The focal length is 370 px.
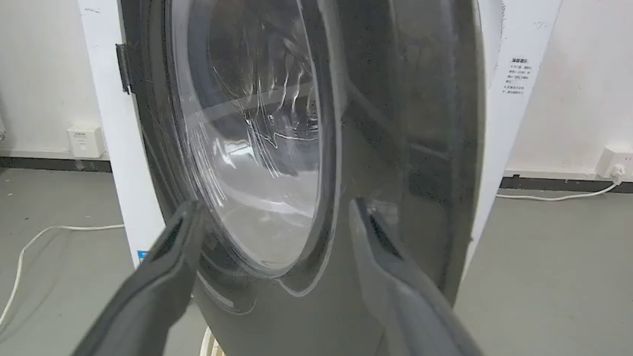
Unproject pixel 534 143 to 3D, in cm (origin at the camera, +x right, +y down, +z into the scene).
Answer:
(65.6, -10.4, 115.5)

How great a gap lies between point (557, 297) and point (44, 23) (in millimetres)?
1455

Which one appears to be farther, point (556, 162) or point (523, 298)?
point (556, 162)

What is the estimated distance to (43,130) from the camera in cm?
108.4

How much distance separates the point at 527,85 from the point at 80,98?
1138 millimetres

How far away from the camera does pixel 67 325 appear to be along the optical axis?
0.638 m

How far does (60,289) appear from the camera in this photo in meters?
0.710

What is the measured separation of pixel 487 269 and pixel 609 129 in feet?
2.148

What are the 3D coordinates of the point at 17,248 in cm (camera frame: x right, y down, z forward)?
(-73.2, 17.3, 81.0)

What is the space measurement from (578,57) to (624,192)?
20.77 inches

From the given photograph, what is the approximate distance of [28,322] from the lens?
63.3 cm

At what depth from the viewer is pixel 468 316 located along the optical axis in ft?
2.440

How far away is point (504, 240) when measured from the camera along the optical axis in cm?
98.5

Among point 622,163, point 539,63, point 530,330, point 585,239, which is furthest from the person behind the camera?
point 622,163

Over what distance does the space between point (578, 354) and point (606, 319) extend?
0.139 metres

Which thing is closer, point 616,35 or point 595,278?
point 595,278

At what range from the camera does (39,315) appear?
2.133 feet

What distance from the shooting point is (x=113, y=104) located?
1.627 feet

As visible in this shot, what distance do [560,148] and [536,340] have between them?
2.267 feet

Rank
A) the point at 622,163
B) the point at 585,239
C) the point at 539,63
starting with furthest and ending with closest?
the point at 622,163 → the point at 585,239 → the point at 539,63

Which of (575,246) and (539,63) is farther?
(575,246)

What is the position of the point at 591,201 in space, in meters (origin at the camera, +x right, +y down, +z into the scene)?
(0.855, 0.075, 1.185)

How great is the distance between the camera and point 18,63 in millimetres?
983
